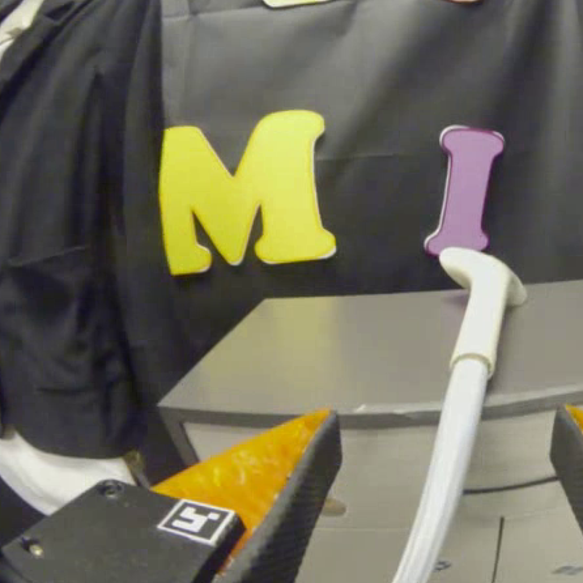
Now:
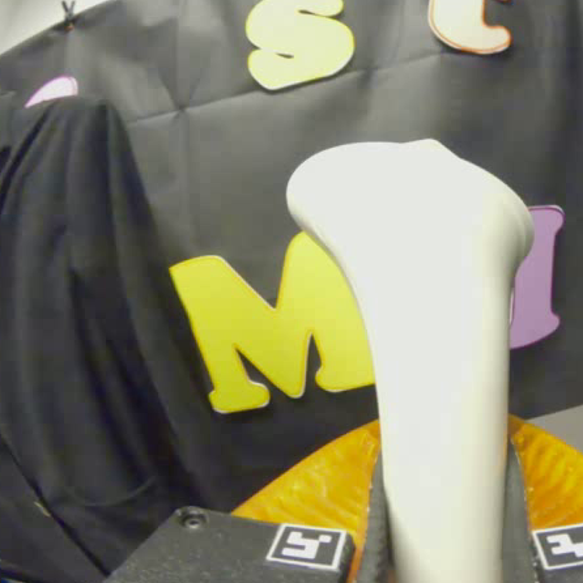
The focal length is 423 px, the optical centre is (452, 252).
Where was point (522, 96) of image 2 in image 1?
[484, 39]
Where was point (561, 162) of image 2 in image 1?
[510, 100]
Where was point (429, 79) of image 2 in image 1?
[404, 14]
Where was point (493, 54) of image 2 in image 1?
[465, 2]
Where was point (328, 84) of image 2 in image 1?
[320, 8]
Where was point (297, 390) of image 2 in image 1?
[237, 257]
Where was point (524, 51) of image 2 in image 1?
[495, 4]
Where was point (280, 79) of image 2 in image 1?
out of view
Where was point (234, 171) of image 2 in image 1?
[226, 65]
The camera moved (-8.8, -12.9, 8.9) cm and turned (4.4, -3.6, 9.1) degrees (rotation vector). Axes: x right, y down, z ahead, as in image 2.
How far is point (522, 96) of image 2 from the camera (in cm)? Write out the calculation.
Match in image 1: (484, 39)
Lens distortion: too large to triangulate
Depth ≈ 71.6 cm
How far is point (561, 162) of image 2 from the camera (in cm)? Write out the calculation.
Match in image 1: (510, 100)
Lens distortion: too large to triangulate
Depth ≈ 75.1 cm
